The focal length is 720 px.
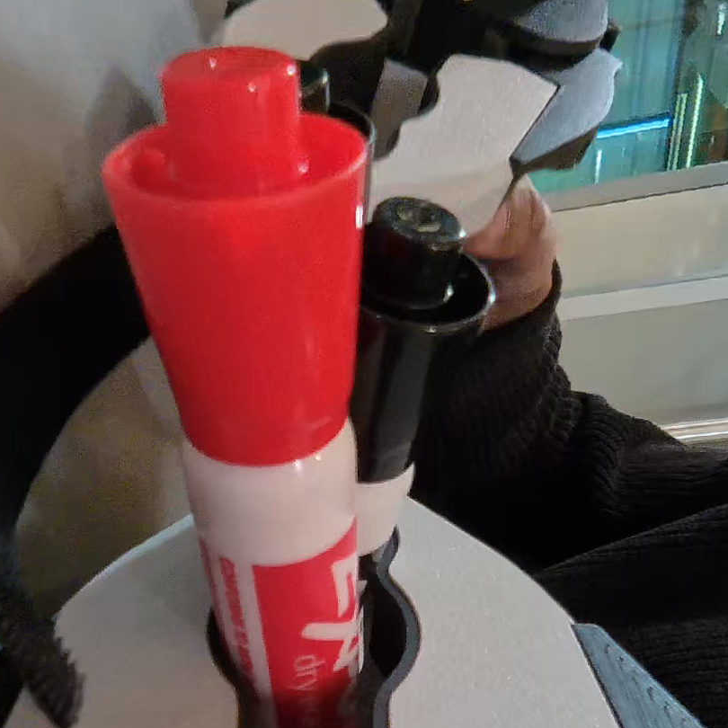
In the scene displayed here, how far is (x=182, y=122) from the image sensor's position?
0.05 m

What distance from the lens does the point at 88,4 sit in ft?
0.60

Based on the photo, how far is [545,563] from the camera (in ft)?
1.28

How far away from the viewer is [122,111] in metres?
0.19
